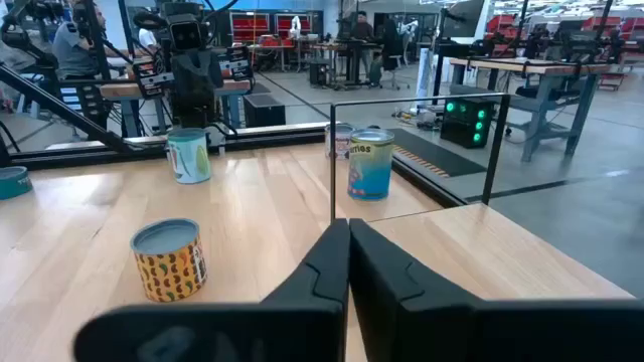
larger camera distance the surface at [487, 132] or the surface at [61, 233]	The surface at [487, 132].
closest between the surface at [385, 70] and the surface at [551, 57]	The surface at [551, 57].
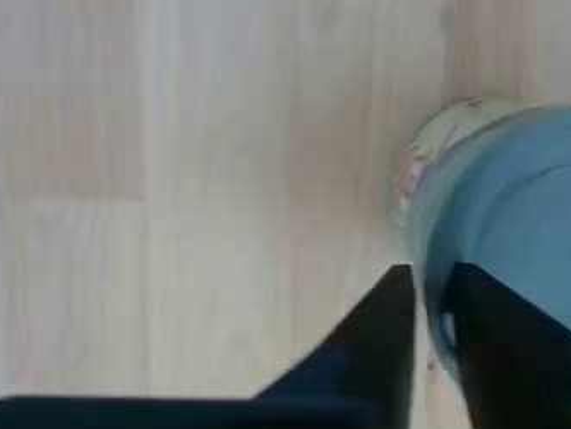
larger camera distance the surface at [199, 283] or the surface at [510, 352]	The surface at [199, 283].
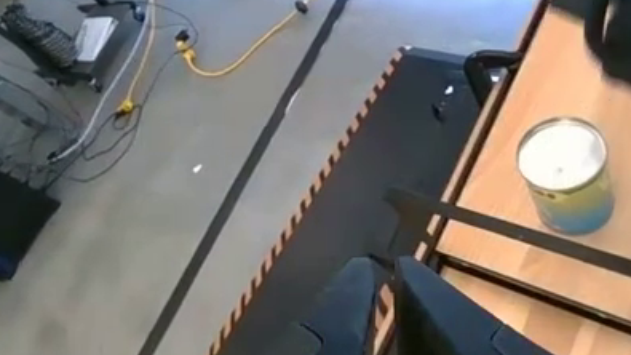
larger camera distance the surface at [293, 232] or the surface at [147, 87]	The surface at [147, 87].
